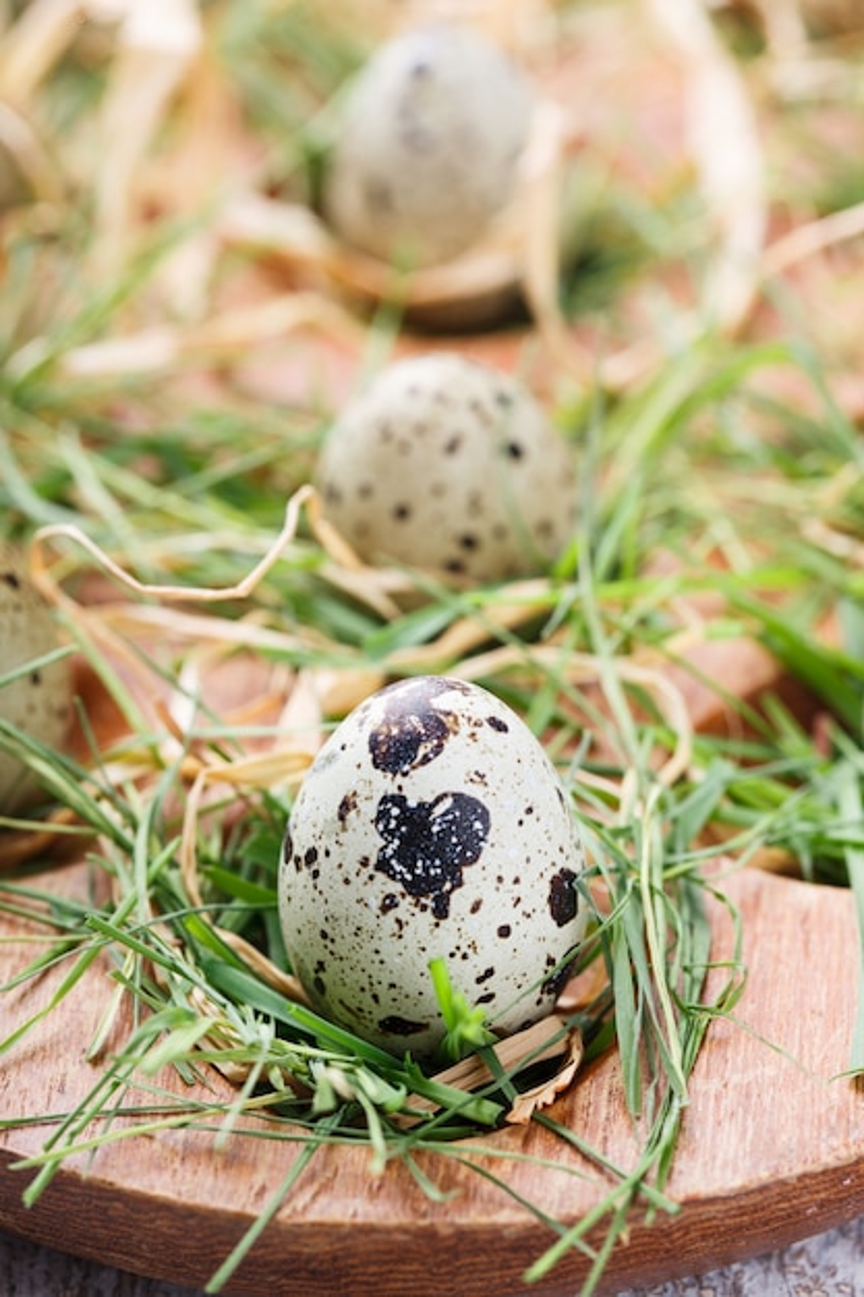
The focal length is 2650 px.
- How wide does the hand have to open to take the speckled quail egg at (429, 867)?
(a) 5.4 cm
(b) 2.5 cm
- b
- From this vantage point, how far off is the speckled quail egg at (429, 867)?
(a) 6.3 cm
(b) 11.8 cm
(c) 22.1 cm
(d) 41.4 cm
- c
